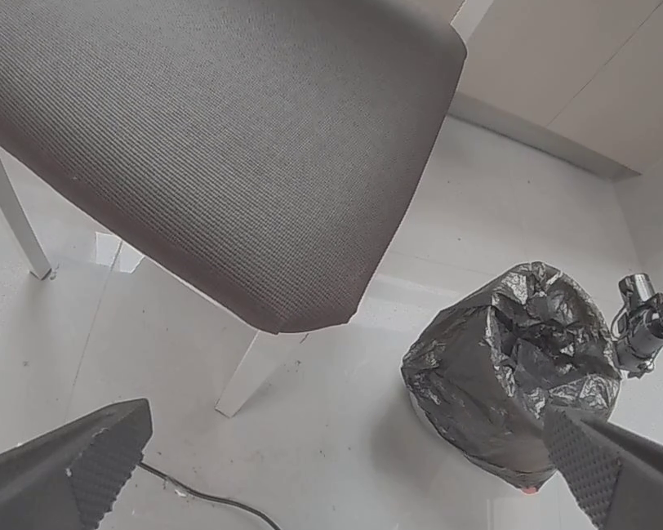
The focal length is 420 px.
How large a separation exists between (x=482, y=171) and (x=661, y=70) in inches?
20.11

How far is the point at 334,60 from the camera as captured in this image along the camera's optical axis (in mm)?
273

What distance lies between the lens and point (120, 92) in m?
0.194

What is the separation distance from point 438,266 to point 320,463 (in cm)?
42.5

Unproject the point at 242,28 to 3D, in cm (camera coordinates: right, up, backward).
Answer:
(-6.1, 15.7, -25.4)

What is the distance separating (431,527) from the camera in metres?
0.590

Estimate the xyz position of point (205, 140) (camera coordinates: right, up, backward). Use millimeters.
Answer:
(-64, 61, -202)

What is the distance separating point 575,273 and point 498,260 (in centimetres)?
24.8

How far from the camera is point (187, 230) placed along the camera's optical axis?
0.183 metres

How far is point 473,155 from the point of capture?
3.308ft

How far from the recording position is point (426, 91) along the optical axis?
299mm

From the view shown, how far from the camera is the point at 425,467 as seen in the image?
0.632 meters

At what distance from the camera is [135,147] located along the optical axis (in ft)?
0.608

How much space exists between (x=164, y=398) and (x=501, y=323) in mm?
450

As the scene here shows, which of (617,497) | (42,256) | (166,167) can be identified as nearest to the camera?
(617,497)

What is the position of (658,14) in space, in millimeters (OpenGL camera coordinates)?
(692, 501, -645)

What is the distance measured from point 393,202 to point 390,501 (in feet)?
1.718

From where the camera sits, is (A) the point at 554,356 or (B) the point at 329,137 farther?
(A) the point at 554,356

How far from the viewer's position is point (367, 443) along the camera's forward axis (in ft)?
2.040

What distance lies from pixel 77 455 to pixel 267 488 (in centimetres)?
54.8

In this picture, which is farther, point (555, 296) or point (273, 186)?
point (555, 296)

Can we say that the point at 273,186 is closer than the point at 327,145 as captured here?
Yes

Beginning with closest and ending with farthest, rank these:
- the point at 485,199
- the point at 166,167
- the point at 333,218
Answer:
the point at 166,167
the point at 333,218
the point at 485,199
